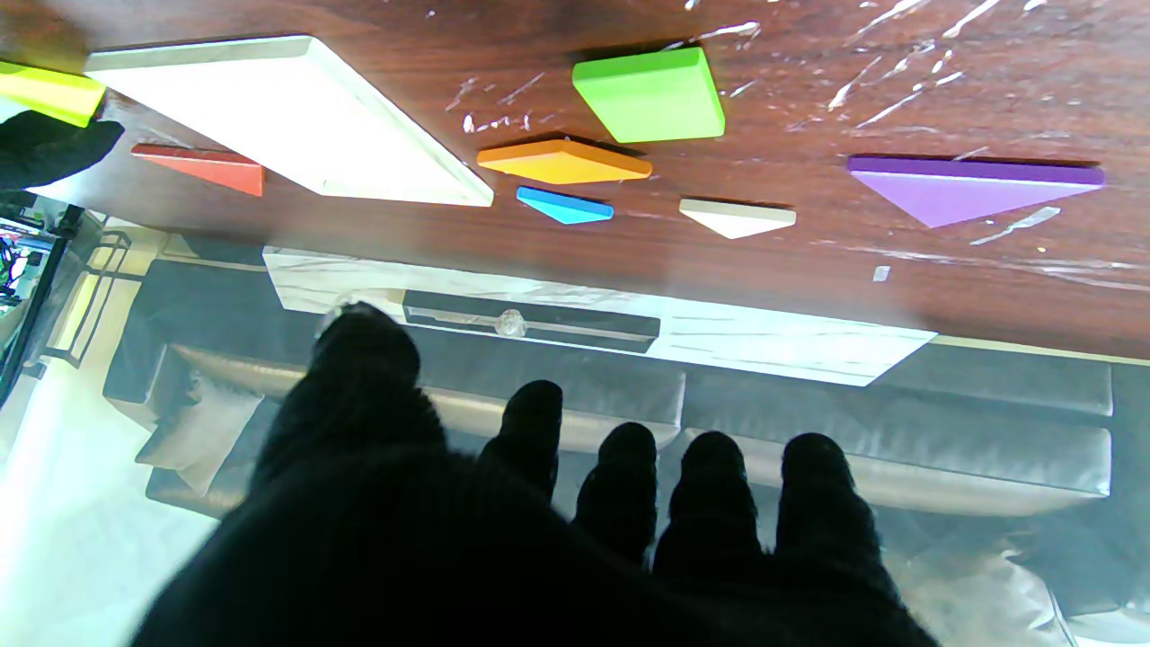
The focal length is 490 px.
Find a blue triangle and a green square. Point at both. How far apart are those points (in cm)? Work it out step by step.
Blue triangle: at (572, 209), depth ≈ 32.3 cm
Green square: at (649, 93), depth ≈ 18.3 cm
Offset across the image ≈ 3.3 cm
Depth offset = 32.3 - 18.3 = 14.0 cm
Distance = √(offset across the image² + depth offset²) = √(3.3² + 14.0²) = 14.4 cm
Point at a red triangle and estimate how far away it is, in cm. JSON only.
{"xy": [221, 167], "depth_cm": 36.1}
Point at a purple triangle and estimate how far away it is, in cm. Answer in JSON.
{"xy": [948, 191], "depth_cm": 22.1}
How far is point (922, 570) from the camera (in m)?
0.529
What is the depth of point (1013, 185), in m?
0.204
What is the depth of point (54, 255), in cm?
89.5
